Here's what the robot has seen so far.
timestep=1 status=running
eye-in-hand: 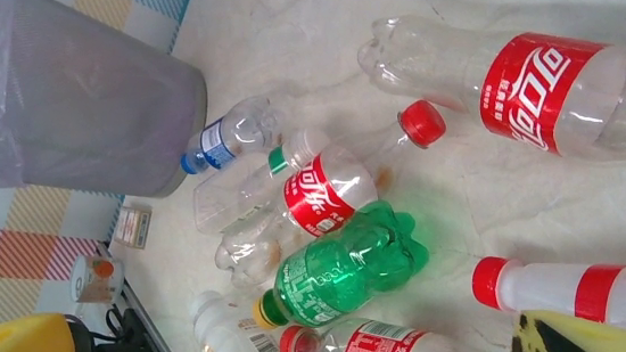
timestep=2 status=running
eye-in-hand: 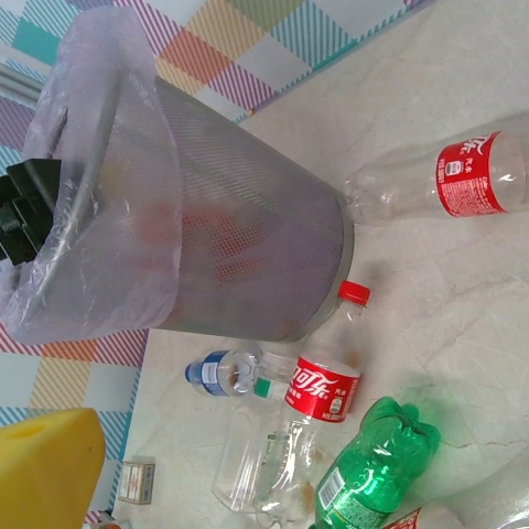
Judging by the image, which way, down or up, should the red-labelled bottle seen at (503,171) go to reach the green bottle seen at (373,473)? down
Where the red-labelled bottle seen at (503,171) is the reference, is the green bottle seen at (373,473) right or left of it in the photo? left
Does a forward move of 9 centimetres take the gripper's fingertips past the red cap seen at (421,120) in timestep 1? no
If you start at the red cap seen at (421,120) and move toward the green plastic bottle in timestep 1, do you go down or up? down
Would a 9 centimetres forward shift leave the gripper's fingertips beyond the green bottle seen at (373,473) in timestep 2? no
